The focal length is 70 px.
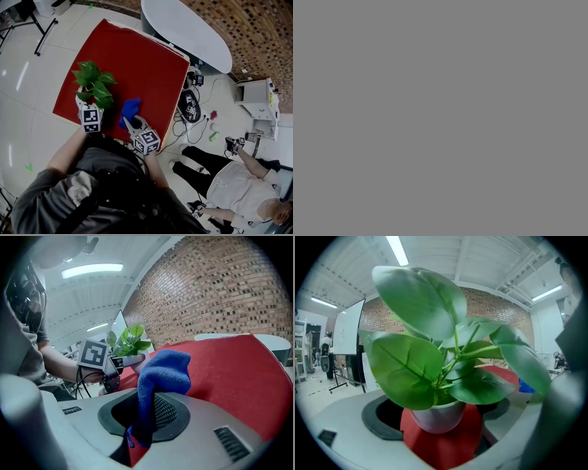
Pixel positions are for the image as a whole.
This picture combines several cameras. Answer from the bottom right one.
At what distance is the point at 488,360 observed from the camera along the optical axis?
1591 millimetres

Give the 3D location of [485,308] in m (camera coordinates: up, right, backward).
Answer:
(1.257, 1.215, -1.554)

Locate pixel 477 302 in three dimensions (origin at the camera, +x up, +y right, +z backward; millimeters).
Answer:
(1401, 970, -1537)

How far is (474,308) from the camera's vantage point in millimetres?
1535

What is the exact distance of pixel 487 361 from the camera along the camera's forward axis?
1.592 metres

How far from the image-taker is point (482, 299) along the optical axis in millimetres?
1544

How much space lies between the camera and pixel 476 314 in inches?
60.70

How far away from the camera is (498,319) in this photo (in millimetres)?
1587

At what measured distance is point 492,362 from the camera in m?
1.606

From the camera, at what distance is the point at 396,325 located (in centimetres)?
146.9
